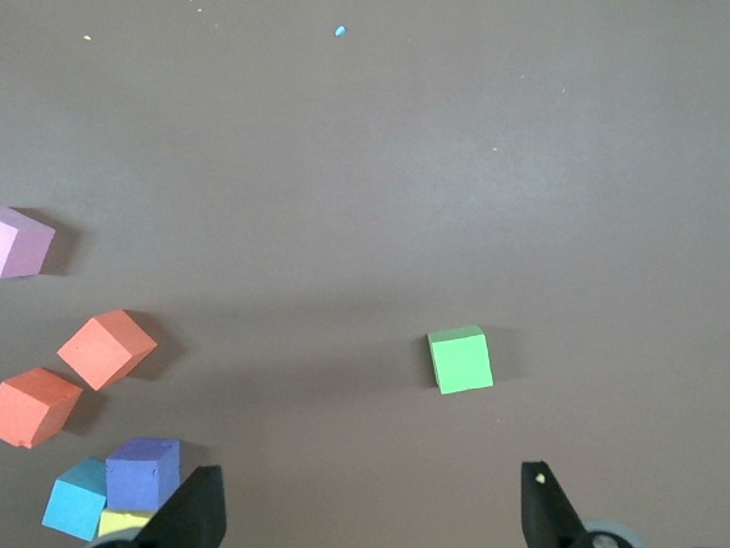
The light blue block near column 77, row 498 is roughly 2.4 inches across.
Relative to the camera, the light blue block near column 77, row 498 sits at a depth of 22.7 inches.
